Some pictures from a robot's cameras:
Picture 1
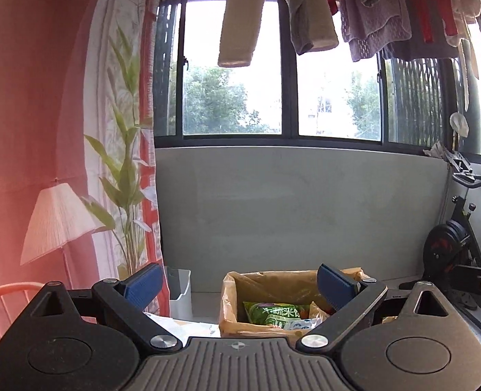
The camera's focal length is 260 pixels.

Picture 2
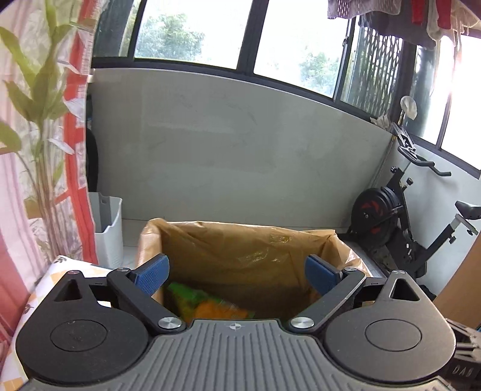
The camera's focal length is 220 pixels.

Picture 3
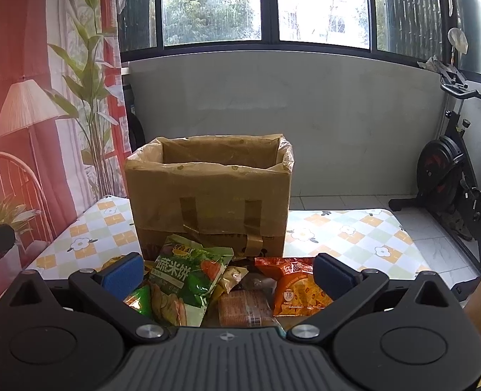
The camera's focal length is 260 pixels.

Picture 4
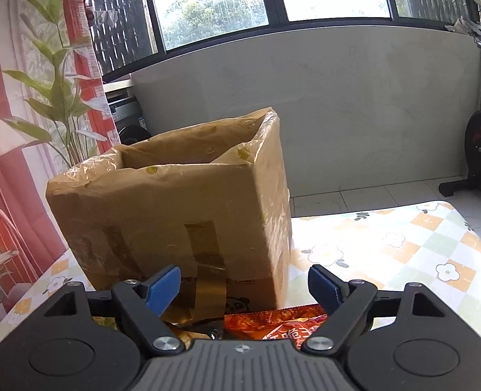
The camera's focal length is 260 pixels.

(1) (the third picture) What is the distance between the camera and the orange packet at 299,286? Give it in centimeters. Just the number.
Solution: 39.8
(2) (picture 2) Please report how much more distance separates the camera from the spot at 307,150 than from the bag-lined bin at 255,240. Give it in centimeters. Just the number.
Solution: 113.6
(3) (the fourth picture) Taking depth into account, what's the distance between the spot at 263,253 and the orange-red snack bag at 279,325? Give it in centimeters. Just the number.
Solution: 7.4
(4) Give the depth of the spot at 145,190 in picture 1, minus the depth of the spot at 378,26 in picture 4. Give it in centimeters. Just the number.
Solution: -28.0
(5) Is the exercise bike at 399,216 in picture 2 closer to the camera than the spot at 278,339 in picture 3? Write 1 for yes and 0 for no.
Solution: 0
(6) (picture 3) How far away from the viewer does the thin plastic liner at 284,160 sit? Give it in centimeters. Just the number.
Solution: 44.7
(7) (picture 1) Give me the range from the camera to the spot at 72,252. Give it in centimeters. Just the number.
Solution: 42.8
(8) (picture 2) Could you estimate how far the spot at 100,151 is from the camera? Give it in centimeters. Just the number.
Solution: 116.5
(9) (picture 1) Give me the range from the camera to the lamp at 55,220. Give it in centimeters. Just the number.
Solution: 38.6
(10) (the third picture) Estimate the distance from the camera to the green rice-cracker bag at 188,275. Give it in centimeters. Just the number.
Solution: 36.5
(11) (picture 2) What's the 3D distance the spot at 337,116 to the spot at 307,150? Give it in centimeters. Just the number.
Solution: 33.9
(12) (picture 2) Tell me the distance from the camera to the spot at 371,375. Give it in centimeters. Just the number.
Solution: 3.5
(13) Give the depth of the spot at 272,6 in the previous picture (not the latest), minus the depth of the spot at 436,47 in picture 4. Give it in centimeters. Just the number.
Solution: 38.3
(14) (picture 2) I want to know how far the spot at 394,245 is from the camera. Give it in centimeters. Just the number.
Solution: 129.0
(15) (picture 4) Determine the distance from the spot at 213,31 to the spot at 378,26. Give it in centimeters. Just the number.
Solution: 95.8
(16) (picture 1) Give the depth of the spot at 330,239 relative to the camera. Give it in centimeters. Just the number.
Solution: 172.0
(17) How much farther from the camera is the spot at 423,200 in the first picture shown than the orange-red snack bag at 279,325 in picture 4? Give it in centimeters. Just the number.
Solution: 144.1
